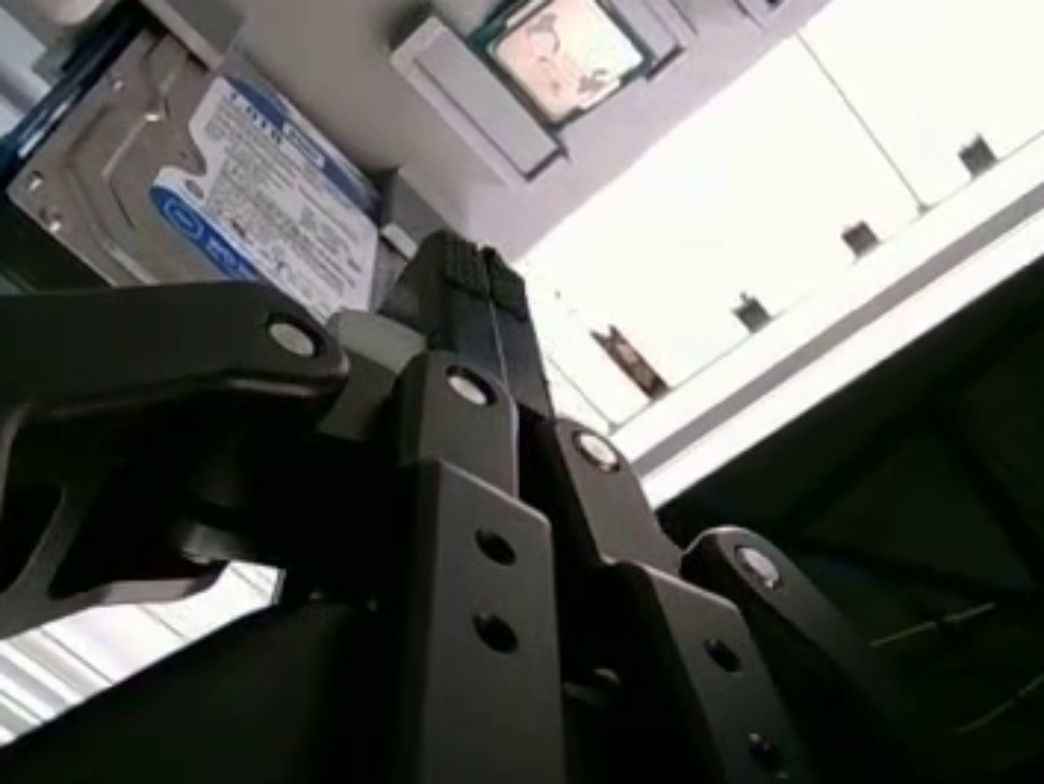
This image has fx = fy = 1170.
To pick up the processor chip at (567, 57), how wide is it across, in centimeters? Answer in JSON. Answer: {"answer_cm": 3.1}
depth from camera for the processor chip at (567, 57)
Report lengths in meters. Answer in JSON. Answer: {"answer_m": 0.318}
